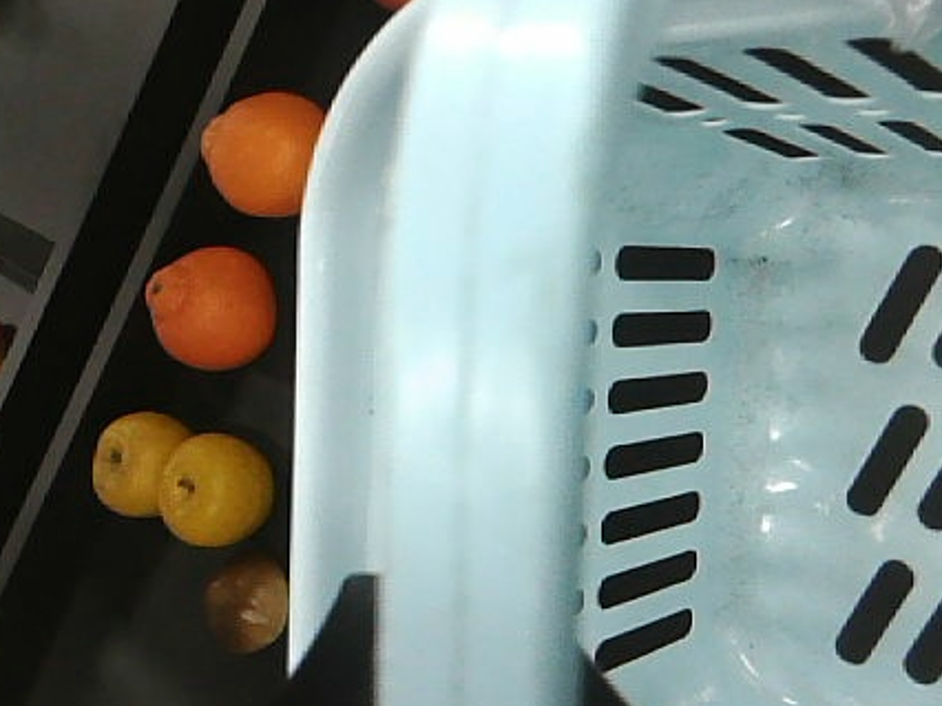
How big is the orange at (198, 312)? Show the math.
Real span ≈ 8.9 cm
Edges: (153, 325), (273, 293)
Span in the image = sqrt((273 - 153)^2 + (325 - 293)^2) = 124 px
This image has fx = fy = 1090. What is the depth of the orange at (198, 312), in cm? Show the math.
Distance from the camera = focal length * real span / span in the image = 1090 * 8.9 / 124 = 78.2 cm
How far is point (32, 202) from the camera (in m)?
1.072
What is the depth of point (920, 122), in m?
0.237
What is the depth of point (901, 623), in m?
0.291
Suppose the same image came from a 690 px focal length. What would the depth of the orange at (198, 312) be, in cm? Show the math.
Distance from the camera = focal length * real span / span in the image = 690 * 8.9 / 124 = 49.5 cm
